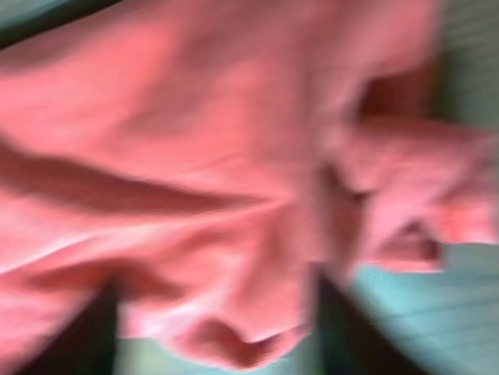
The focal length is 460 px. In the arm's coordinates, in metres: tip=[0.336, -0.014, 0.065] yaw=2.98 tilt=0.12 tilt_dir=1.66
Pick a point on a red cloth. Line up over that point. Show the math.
Red cloth: at (154, 149)
Going straight down, the gripper lands at: (210, 139)
Error right in the picture ≈ -0.018 m
Error up in the picture ≈ -0.005 m
Picture right, in the arm's axes = (cos(yaw), sin(yaw)) = (cos(2.98), sin(2.98)) = (-0.987, 0.161)
Picture up, in the arm's axes = (-sin(yaw), cos(yaw)) = (-0.161, -0.987)
Move = error right × picture right + error up × picture up = -0.018 × (-0.987, 0.161) + (-0.005) × (-0.161, -0.987) = (0.019, 0.002) m
Target = tip + move = (0.336, -0.014) + (0.019, 0.002) = (0.355, -0.012) m
Length of the move = √(0.019² + 0.002²) = 0.019 m
Lined up before moving (within 0.02 m)? 0.019 < 0.02, so yes
